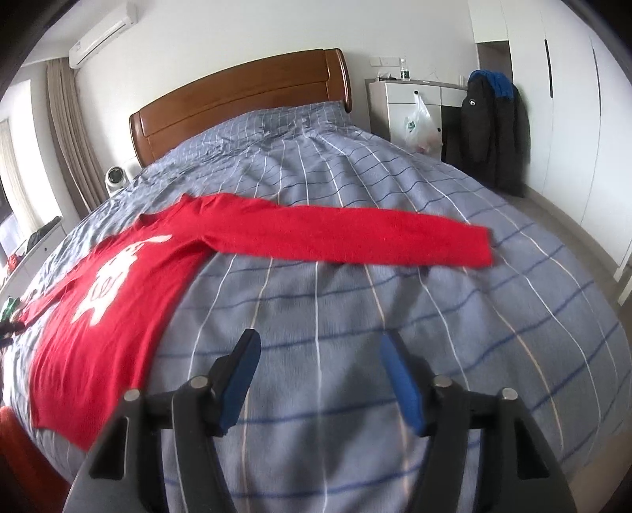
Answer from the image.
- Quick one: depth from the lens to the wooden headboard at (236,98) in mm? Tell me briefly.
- It's 1375 mm away.
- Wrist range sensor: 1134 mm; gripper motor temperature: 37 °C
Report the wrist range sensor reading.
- The wrist range sensor reads 1134 mm.
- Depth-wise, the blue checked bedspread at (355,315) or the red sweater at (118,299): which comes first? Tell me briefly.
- That would be the blue checked bedspread.
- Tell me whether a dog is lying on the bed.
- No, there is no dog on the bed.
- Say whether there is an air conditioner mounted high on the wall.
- Yes, a white air conditioner is mounted high on the wall.
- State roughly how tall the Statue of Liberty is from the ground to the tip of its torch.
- The Statue of Liberty is about 93 metres tall from the ground to the tip of its torch.
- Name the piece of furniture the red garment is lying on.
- On the bed.
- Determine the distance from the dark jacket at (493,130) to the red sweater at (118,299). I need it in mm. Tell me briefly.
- Best guess: 1959 mm.
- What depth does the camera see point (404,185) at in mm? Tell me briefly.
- 335 mm or so.
